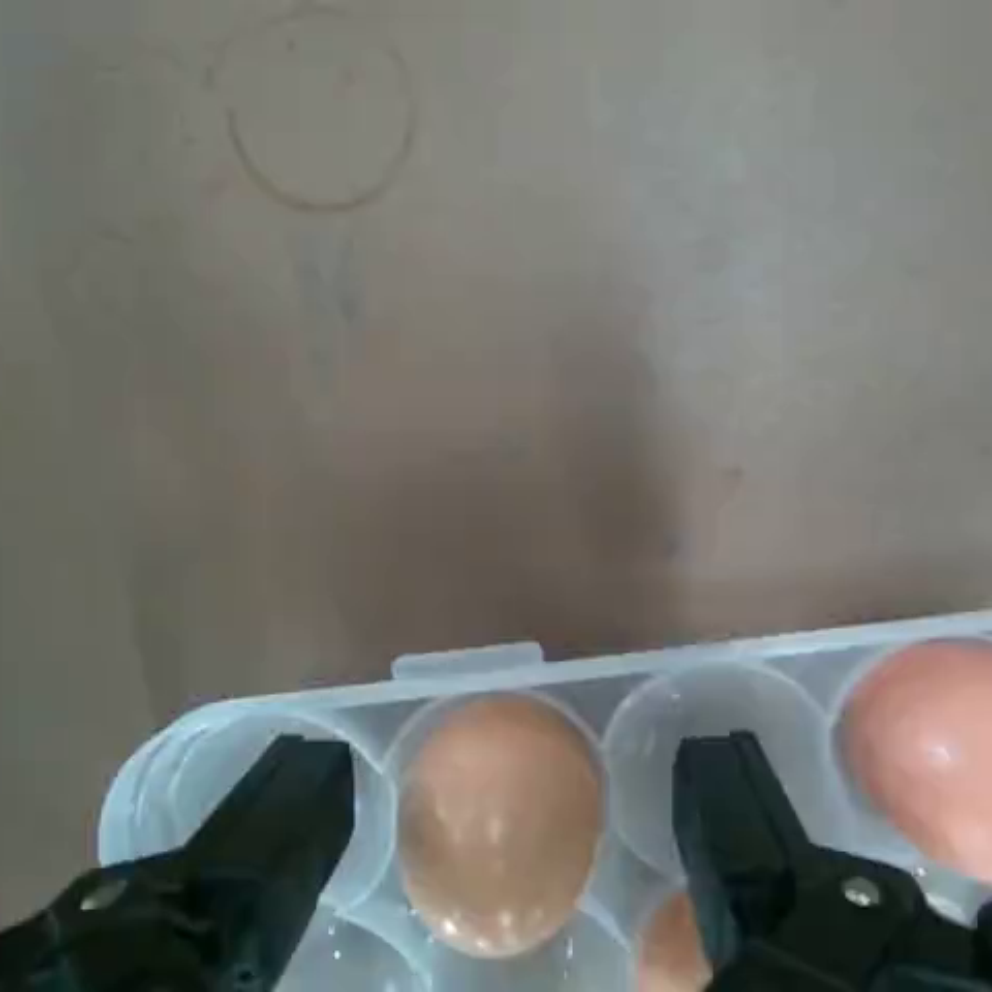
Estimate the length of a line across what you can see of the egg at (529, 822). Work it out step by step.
True size ~ 4.1 cm
Edge pixels: (397, 832), (603, 817)
Size in pixels = sqrt((603 - 397)**2 + (832 - 817)**2) = 207 px
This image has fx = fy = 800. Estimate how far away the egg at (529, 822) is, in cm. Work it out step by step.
Distance from the camera = focal length * true size / size in pixels = 800 * 4.1 / 207 = 15.8 cm
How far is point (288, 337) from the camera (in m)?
0.186
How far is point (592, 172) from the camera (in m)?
0.178
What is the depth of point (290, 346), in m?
0.186
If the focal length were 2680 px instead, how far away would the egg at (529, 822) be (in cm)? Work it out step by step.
Distance from the camera = focal length * true size / size in pixels = 2680 * 4.1 / 207 = 53.1 cm
